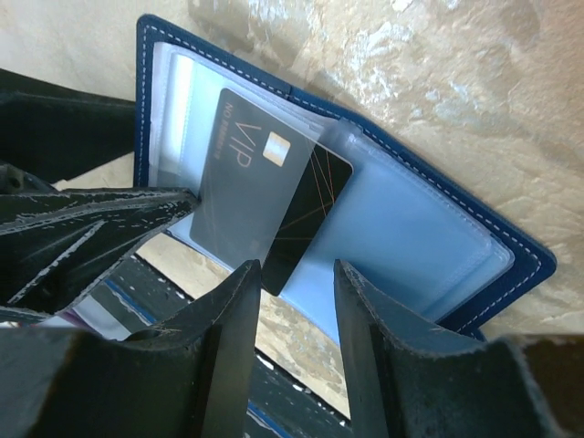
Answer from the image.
How far is the point at (429, 238) from where the picture was taken in cm?
11.9
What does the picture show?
Black gripper fingers are reaching over an open dark blue wallet with clear plastic sleeves and a card marked VIP, on a mottled beige surface.
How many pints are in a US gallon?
There are 8 pints in a US gallon.
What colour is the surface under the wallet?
The surface is mottled beige.
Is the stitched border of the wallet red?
No, it's dark blue.
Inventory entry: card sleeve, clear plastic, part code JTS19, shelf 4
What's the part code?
JTS19
